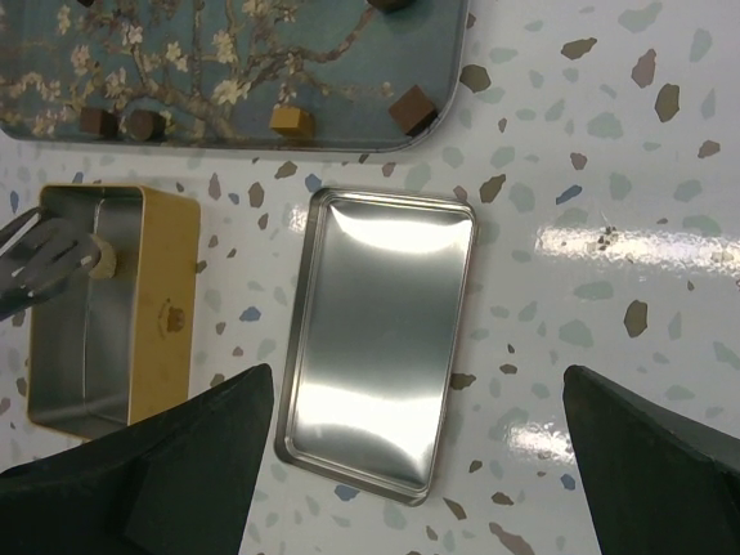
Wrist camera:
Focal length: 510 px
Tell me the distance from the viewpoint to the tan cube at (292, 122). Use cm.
33.3 centimetres.
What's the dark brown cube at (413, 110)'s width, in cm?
2.3 centimetres.
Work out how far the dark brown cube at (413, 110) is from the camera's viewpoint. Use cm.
30.5 centimetres.
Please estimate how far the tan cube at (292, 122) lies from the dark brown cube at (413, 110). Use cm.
8.6 centimetres.
